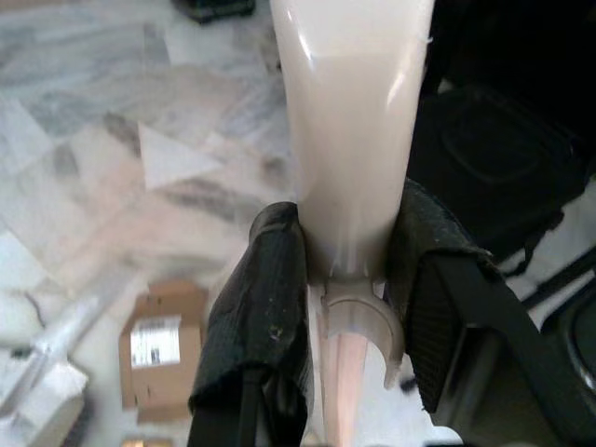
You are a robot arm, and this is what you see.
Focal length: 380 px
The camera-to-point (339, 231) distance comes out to seventy-four millimetres.
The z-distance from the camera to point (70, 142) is one thousand twenty-nine millimetres.
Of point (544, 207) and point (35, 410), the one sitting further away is point (544, 207).
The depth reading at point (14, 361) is six hundred eighty-six millimetres.
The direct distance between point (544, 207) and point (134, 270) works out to eight hundred ninety-one millimetres.
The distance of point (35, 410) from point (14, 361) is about ninety-seven millimetres.
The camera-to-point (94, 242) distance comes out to eight hundred seventy millimetres.
